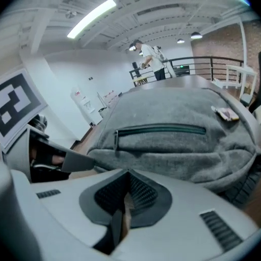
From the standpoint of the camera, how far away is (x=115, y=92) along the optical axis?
3.358m

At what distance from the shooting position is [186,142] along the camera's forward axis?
0.095 meters

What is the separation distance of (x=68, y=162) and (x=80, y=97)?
2370mm

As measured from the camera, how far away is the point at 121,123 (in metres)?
0.164

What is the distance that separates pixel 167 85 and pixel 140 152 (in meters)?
0.641

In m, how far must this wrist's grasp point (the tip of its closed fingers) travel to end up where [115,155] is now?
0.033

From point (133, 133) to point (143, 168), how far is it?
0.060m

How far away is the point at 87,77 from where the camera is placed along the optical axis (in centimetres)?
217.0

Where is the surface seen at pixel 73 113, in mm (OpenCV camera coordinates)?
(-1546, -460, 1754)

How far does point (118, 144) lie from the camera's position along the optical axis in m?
0.140

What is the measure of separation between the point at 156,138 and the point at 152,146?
13 mm

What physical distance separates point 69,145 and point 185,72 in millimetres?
5100

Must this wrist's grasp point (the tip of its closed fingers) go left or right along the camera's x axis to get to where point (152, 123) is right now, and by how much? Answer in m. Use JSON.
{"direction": "right", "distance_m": 0.046}

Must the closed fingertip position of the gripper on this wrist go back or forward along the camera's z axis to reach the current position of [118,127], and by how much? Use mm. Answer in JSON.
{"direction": "forward", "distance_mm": 56}

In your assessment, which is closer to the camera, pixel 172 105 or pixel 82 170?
pixel 82 170

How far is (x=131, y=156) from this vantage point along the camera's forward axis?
0.120m

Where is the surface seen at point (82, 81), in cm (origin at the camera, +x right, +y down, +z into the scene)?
(-157.4, -161.6, 203.5)

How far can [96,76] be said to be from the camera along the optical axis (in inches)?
96.69

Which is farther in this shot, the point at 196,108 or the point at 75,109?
the point at 75,109

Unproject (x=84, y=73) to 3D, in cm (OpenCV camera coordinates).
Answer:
(-161.4, -199.7, 203.7)

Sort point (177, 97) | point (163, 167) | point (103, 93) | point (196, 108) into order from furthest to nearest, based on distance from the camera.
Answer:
point (103, 93) → point (177, 97) → point (196, 108) → point (163, 167)

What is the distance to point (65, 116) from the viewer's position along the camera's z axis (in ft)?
5.141

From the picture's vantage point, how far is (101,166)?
0.472ft

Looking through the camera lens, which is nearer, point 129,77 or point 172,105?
point 172,105

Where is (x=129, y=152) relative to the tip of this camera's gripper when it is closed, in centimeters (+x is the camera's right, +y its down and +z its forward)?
(0.8, -1.5, 1.7)

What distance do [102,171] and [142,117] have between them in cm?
13.4

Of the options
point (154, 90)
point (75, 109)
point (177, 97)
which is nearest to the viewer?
point (177, 97)
